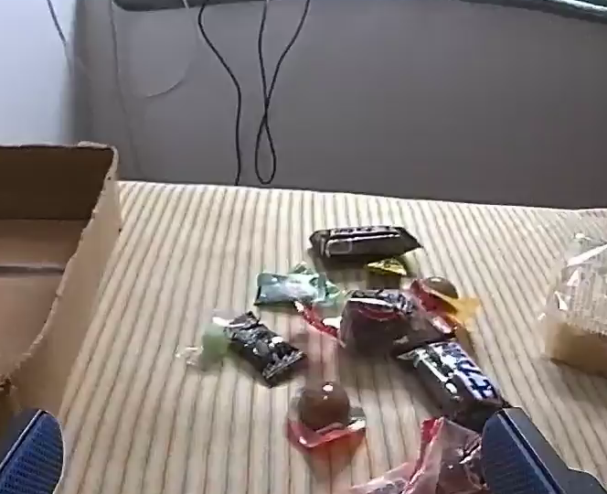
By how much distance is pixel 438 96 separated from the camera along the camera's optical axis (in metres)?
0.77

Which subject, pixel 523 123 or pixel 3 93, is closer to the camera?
pixel 3 93

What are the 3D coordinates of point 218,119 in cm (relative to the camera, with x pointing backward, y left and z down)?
(-79.0, 12.2, -18.4)

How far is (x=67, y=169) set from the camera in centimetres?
40.3

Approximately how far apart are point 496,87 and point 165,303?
2.026ft

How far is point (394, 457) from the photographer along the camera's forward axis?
0.841ft

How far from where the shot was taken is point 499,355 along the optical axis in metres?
0.33

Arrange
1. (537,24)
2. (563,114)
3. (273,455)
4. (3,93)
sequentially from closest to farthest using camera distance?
(273,455)
(3,93)
(537,24)
(563,114)

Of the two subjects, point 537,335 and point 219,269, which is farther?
point 219,269

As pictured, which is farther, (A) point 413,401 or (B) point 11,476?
(A) point 413,401

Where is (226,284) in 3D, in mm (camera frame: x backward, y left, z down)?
(-373, 51, 25)

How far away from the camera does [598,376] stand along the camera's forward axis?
1.041ft

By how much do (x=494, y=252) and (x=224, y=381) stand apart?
252 millimetres

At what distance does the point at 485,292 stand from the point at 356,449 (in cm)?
18.0

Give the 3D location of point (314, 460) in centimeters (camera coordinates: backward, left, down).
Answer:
(-25.3, -0.6, 10.0)

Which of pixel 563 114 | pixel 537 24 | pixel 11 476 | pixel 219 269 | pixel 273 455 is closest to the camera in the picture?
pixel 11 476

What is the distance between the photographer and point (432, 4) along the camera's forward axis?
70.9 cm

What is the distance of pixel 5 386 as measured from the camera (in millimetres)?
188

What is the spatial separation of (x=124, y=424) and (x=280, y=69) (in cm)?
59.6

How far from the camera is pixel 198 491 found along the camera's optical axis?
230 millimetres

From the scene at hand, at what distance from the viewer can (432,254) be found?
0.43m

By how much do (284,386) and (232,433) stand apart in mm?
44

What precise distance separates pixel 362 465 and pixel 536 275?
0.24 metres
